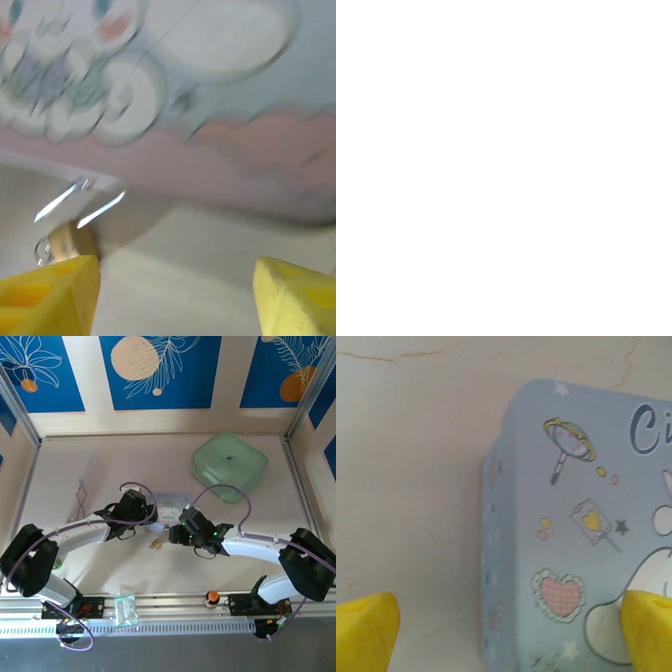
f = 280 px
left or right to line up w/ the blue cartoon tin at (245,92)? Right.
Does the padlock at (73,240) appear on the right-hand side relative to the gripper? No.
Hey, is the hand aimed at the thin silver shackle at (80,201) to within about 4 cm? No.
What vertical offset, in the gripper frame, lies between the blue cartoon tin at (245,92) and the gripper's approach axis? Up: 6.1 cm.
